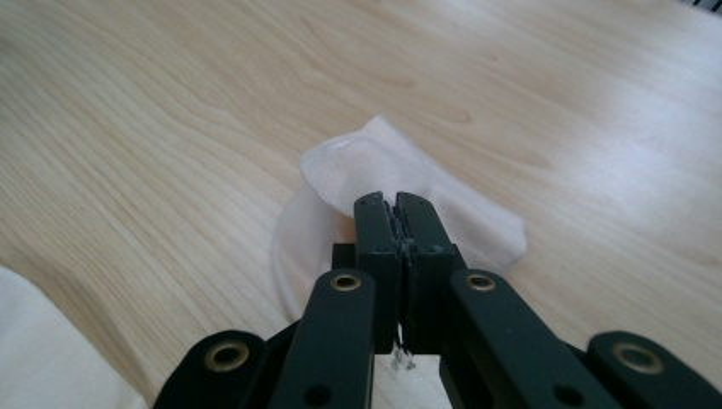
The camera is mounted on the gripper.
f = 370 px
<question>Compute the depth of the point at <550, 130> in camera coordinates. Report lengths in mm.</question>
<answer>213 mm.</answer>
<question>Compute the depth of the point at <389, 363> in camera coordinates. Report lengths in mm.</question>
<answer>137 mm.</answer>
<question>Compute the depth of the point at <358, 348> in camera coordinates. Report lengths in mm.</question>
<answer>53 mm.</answer>
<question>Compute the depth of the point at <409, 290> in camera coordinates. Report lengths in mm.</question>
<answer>77 mm.</answer>
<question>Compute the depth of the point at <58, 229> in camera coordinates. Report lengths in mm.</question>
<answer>160 mm.</answer>
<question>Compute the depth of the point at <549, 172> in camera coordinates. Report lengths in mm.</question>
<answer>195 mm.</answer>
